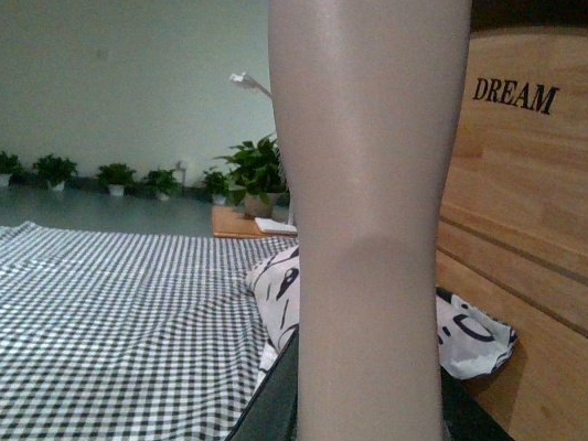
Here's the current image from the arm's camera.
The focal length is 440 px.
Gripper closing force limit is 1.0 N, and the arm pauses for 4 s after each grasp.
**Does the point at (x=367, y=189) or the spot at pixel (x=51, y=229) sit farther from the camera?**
The spot at pixel (x=51, y=229)

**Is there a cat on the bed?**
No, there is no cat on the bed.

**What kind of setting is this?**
A bedroom-like room with a bed

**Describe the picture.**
A smooth, pale beige column-like shape blocks the middle of the view, with a checkered bed, a black-and-white patterned pillow, a wooden headboard and a row of potted plants behind it.

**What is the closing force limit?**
The closing force limit is 1.0 N.

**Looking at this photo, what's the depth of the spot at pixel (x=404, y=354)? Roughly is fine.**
Roughly 7 centimetres

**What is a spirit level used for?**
A spirit level is used to check whether a surface is perfectly horizontal or vertical.

